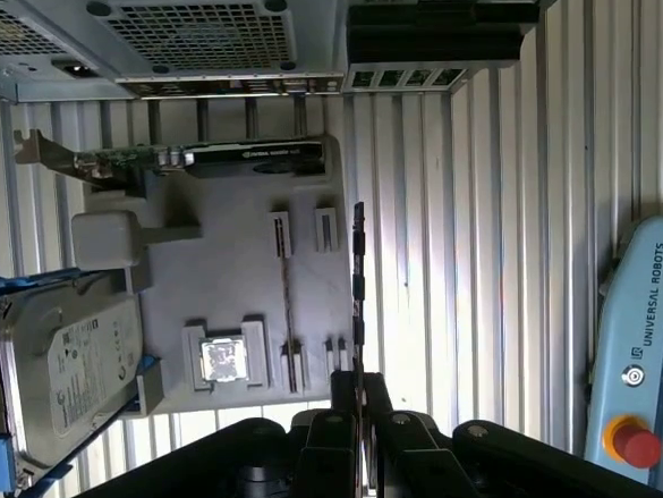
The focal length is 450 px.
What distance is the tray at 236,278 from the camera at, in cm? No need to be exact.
36 cm

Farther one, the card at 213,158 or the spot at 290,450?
the card at 213,158

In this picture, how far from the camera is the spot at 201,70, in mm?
289 mm

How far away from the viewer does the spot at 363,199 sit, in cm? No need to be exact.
36 cm

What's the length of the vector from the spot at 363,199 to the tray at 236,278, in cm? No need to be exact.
12 cm

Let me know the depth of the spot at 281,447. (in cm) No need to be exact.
11 cm

